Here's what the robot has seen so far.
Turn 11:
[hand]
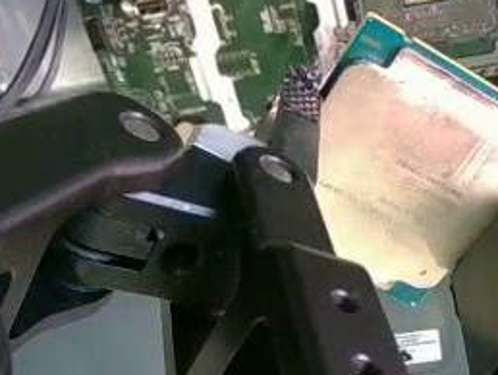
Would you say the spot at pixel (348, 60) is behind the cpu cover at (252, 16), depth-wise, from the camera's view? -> no
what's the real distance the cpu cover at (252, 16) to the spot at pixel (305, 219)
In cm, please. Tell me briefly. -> My estimate is 23.6 cm.
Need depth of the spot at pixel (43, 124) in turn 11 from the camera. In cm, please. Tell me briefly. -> The camera is 9.8 cm from the spot at pixel (43, 124) in turn 11.
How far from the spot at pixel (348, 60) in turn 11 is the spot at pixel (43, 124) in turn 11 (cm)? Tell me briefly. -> It's about 6.0 cm.
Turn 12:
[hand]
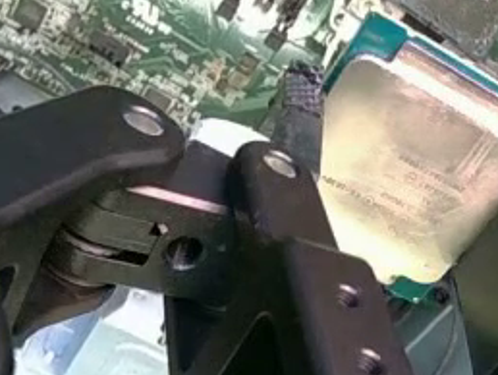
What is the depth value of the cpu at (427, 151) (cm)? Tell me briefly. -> Approximately 14.1 cm.
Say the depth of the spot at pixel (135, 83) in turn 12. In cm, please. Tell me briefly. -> That's 32.7 cm.
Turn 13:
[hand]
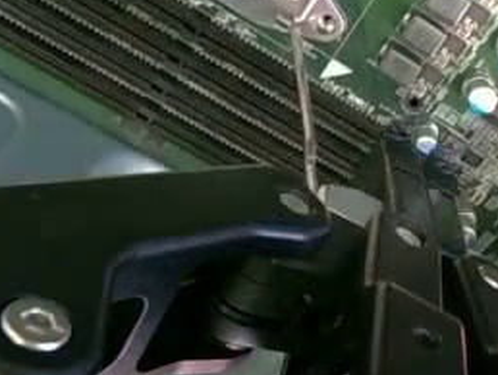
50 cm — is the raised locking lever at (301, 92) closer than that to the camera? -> yes
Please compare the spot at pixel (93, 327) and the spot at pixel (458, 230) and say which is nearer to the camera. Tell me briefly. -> the spot at pixel (93, 327)
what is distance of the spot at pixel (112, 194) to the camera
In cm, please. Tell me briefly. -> Depth: 9.8 cm.
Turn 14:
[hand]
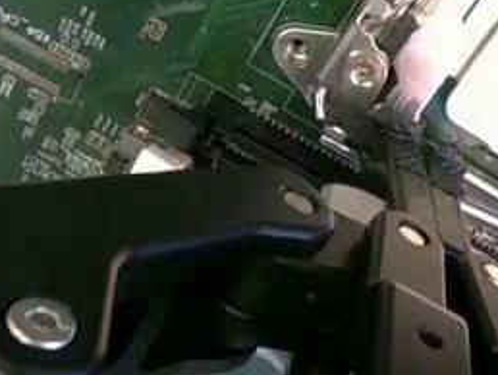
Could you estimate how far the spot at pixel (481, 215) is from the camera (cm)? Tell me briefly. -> 16.1 cm or so.
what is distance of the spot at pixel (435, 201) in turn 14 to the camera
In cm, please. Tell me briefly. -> Looks like 13.2 cm.
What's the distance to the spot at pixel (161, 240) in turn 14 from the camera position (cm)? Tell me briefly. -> Close to 9.3 cm.
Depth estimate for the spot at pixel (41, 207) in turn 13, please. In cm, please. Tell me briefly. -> It's about 9.0 cm away.
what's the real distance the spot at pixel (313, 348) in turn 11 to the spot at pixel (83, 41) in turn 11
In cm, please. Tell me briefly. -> Estimated: 30.3 cm.
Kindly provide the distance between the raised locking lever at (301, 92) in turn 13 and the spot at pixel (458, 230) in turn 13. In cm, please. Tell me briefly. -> Roughly 8.7 cm in a straight line.
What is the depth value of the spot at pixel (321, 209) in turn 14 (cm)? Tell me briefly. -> 11.4 cm from the camera.
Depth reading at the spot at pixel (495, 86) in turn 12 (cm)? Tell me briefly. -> About 13.9 cm.
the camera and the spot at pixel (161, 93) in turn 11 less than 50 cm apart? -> yes
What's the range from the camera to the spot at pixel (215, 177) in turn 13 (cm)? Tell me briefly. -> Its depth is about 11.0 cm.
